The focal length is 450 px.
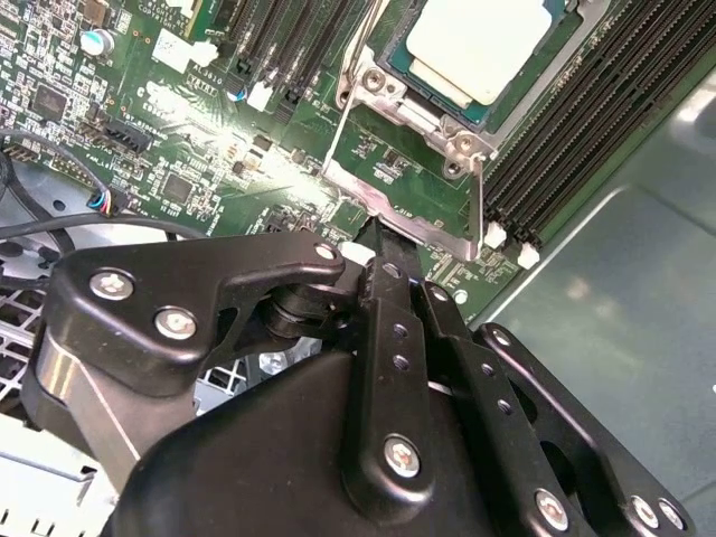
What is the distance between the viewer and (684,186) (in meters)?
0.166

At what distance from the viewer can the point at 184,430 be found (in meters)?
0.059

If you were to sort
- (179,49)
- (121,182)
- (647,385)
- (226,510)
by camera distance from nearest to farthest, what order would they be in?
1. (226,510)
2. (647,385)
3. (179,49)
4. (121,182)

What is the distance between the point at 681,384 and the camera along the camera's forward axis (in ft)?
0.437

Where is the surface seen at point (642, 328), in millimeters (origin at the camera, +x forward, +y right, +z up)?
(154, 100, -22)

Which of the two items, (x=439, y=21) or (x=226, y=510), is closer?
(x=226, y=510)

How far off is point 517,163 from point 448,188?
31mm

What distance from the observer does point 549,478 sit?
7.2cm

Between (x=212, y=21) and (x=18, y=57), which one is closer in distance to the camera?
(x=212, y=21)

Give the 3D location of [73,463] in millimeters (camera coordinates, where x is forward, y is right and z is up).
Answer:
(175, -112, -79)

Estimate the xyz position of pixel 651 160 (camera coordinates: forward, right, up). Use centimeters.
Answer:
(18.5, 12.5, 4.5)

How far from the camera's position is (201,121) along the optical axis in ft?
0.607

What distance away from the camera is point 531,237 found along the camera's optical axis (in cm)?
20.2

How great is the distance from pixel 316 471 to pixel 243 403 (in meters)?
0.015

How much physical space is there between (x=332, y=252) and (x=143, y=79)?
12.2 cm

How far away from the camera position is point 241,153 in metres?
0.193

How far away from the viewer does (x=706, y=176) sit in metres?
0.160

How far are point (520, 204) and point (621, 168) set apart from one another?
0.150 feet

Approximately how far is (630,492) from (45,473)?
0.662ft

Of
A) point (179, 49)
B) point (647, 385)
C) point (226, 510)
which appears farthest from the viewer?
point (179, 49)

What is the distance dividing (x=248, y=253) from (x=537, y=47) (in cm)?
14.3

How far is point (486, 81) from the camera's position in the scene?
17.1cm

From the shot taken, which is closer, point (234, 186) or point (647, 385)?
point (647, 385)
